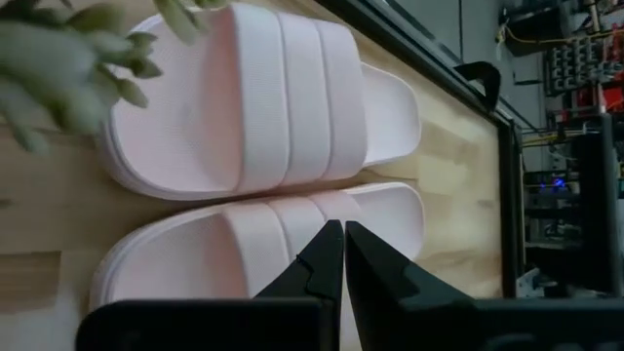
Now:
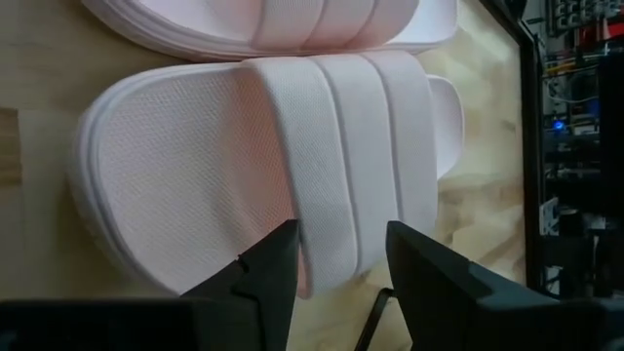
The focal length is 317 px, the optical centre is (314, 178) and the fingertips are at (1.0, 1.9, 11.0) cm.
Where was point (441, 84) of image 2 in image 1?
[402, 190]
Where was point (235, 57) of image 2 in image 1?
[220, 198]
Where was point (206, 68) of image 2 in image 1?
[196, 216]
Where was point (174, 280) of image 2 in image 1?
out of view
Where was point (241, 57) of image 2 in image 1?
[225, 197]
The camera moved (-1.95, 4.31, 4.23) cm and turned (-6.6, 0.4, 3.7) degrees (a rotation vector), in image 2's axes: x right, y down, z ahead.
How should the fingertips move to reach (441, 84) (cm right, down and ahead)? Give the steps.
In image 1: (402, 190)
Lens distortion: small
Corrected for the turn = (402, 190) rotated by (6.6, -0.4, -3.7) degrees = (399, 148)
Shift in y = 148 − 84 = 64 px
Pixels from centre = 148 − 178 = -30 px
Depth = (focal length × move down − pixels from centre × move ahead) / shift = (317 × 4.31 − (-30) × 4.23) / 64 = (1366.27 − (-126.9)) / 64 = 1493.17 / 64 = 23.3 cm
Right of the camera = (x − centre x) × depth / focal length = (441 − 314) × 23.3 / 317 = 9.3 cm
Down from the camera = (y − centre y) × depth / focal length = (84 − 178) × 23.3 / 317 = -6.9 cm
Offset = (right, down, depth) − fingertips = (9.3, -6.9, 23.3) − (1.0, 1.9, 11.0) = (8.3, -8.8, 12.3) cm
Is that point where the fingertips would close? no
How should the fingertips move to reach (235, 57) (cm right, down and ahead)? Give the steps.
In image 1: (220, 198)
Lens distortion: small
Corrected for the turn = (220, 198) rotated by (6.6, -0.4, -3.7) degrees = (218, 168)
Shift in y = 168 − 57 = 111 px
Pixels from centre = 168 − 178 = -10 px
Depth = (focal length × move down − pixels from centre × move ahead) / shift = (317 × 4.31 − (-10) × 4.23) / 111 = (1366.27 − (-42.3)) / 111 = 1408.57 / 111 = 12.7 cm
Right of the camera = (x − centre x) × depth / focal length = (235 − 314) × 12.7 / 317 = -3.2 cm
Down from the camera = (y − centre y) × depth / focal length = (57 − 178) × 12.7 / 317 = -4.8 cm
Offset = (right, down, depth) − fingertips = (-3.2, -4.8, 12.7) − (1.0, 1.9, 11.0) = (-4.2, -6.7, 1.7) cm
Is that point where the fingertips would close? no
